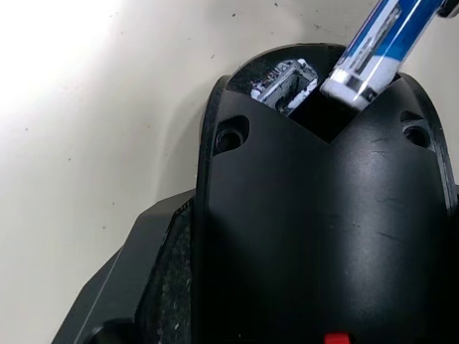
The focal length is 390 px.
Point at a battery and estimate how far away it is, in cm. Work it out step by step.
Location: (368, 66)
Edges: (378, 2), (422, 31)
Apparent size = sqrt((422 - 378)^2 + (31 - 2)^2) = 53 px
Physical size ≈ 1.3 cm
Distance from the camera = focal length * physical size / apparent size = 390 * 1.3 / 53 = 9.6 cm
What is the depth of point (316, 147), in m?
0.09
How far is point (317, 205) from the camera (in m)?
0.08
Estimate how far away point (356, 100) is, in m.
0.10
